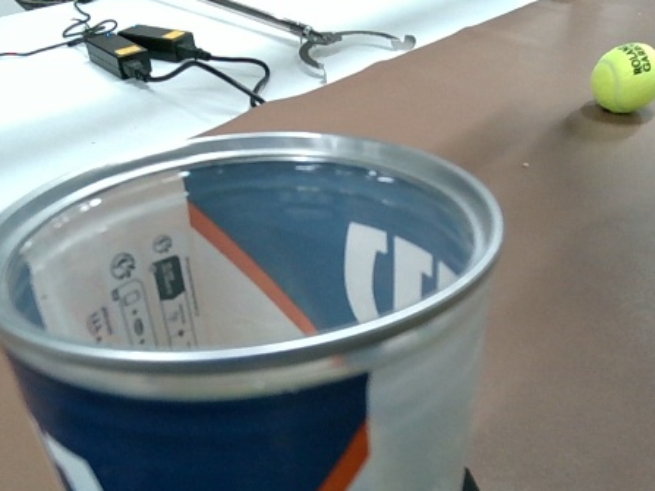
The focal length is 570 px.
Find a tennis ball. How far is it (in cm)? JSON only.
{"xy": [629, 76], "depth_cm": 56.1}
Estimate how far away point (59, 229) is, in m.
0.124
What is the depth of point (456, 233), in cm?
12.3
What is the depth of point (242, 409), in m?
0.082
